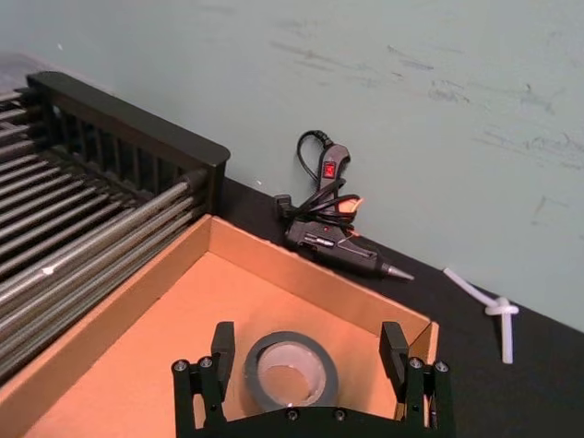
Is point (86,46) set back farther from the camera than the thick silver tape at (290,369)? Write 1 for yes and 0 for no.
1
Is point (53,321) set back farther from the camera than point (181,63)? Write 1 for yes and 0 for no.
0
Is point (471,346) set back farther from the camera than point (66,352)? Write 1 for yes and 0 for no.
1
